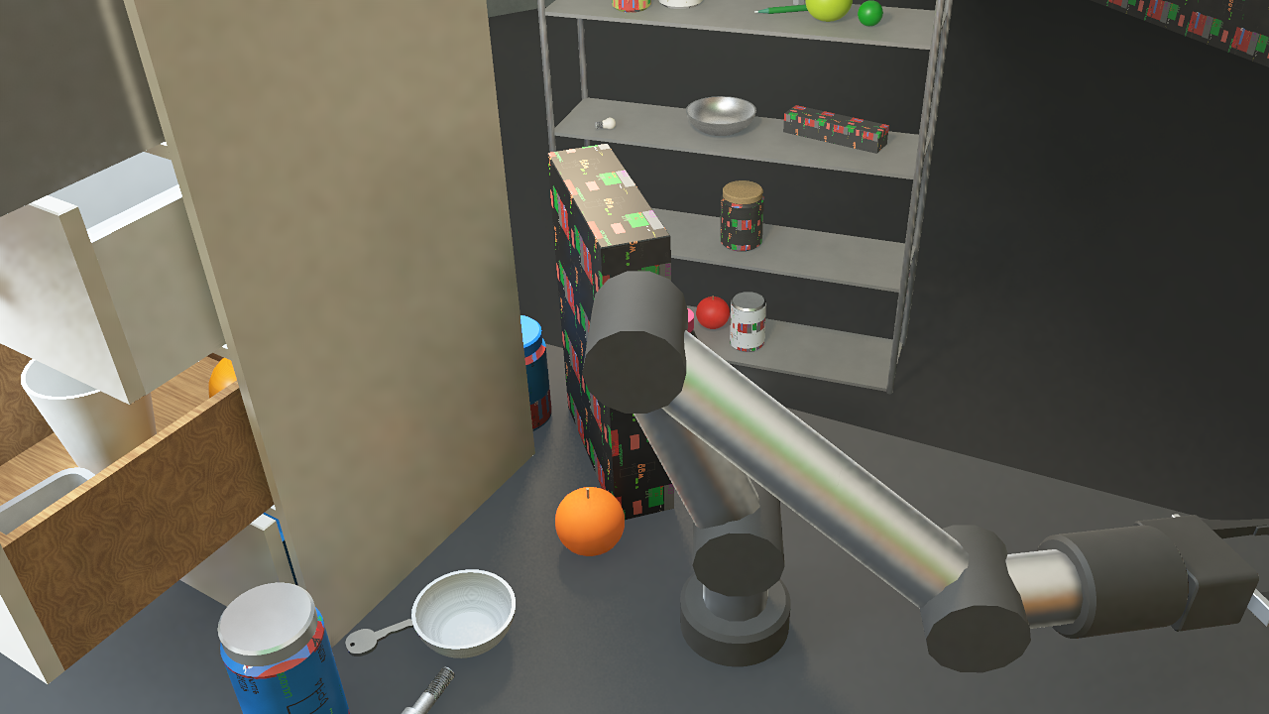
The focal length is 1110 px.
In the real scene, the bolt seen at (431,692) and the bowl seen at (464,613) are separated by 8.7 centimeters, point to point.
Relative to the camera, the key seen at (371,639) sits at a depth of 88.6 centimeters.
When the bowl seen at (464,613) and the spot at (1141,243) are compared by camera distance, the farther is the spot at (1141,243).
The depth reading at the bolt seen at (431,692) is 82.9 centimeters.
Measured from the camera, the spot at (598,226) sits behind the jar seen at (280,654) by 13.4 centimeters.
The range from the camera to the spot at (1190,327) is 238.9 centimeters.
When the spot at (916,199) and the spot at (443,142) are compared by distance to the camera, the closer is the spot at (443,142).
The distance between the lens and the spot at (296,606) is 74.4 centimeters.
